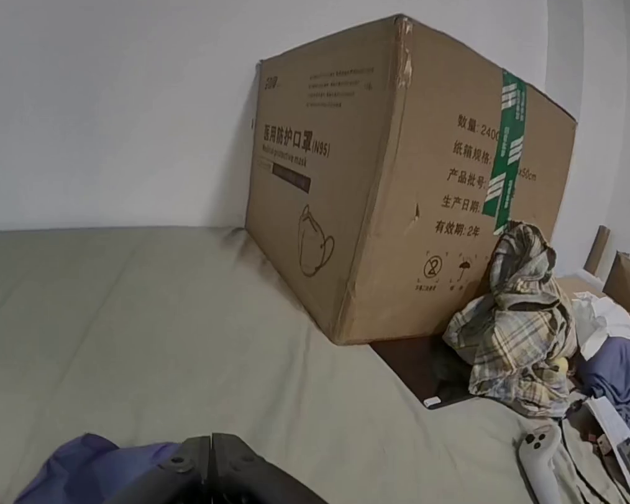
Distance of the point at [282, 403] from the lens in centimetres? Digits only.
39.0
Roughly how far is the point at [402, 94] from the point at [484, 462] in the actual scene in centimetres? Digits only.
44.9
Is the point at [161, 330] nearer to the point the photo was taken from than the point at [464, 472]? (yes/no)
No.
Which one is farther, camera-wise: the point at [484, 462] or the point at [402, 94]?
point at [402, 94]
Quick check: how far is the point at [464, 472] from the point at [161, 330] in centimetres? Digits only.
45.4
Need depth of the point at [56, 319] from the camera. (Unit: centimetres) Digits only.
46.4
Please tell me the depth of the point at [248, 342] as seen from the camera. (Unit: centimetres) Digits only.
49.3
